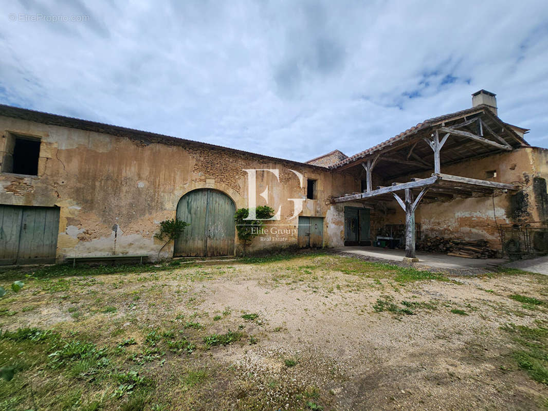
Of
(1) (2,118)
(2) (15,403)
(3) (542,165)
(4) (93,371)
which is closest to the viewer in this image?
(2) (15,403)

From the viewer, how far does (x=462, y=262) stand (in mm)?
6906

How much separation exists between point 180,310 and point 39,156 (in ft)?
20.0

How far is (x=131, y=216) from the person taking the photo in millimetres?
6551

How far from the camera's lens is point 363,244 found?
11.8 meters

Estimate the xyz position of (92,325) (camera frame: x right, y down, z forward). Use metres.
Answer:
(-2.37, 1.58, 2.77)

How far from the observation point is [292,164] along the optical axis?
9.62 m

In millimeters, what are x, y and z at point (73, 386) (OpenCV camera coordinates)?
(-1722, 1554, 1817)

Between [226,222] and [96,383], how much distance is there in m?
6.25

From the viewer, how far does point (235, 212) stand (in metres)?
8.09

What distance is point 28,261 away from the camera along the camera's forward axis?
5.61 metres

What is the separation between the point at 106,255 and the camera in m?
6.19

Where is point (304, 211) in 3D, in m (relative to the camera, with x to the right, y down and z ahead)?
(1.40, 0.27, 9.81)

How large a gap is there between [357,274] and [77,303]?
590 centimetres

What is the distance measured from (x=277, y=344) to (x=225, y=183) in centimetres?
636

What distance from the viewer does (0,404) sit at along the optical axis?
5.25 ft

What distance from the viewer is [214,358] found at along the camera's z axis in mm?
2229

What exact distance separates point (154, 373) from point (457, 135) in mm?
10071

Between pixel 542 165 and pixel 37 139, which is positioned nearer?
pixel 37 139

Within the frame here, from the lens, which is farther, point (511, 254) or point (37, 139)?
point (511, 254)

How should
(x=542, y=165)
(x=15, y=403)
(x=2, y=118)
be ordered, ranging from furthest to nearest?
1. (x=542, y=165)
2. (x=2, y=118)
3. (x=15, y=403)

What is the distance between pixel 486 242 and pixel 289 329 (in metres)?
9.51

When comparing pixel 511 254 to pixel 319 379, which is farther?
pixel 511 254
